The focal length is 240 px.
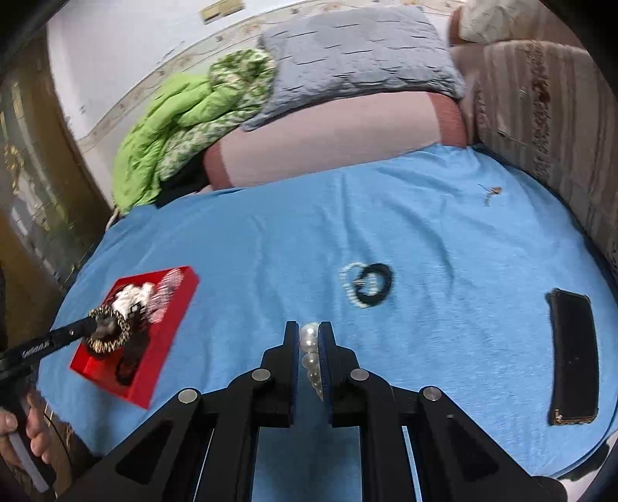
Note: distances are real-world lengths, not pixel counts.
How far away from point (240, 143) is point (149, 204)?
16.42 inches

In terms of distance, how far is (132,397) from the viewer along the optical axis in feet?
0.64

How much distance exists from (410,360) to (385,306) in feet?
0.23

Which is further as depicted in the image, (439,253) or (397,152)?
(397,152)

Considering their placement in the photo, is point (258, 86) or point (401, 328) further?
point (258, 86)

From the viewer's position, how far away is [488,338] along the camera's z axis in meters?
0.18

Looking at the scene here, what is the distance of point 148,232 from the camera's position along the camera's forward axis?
593mm

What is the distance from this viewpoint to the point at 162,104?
1.850 ft

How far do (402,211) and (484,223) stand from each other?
0.465 ft

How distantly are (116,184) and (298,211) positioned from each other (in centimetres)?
83.6

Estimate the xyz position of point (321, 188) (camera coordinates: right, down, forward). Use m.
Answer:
(0.036, -0.165, 0.490)

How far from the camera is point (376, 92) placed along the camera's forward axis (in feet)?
1.61

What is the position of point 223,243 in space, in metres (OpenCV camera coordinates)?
(-0.159, -0.042, 0.440)

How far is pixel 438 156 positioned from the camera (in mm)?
475

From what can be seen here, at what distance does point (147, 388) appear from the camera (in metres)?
0.22

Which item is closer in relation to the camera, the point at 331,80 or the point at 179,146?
the point at 331,80

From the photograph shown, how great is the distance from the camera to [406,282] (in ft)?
0.87
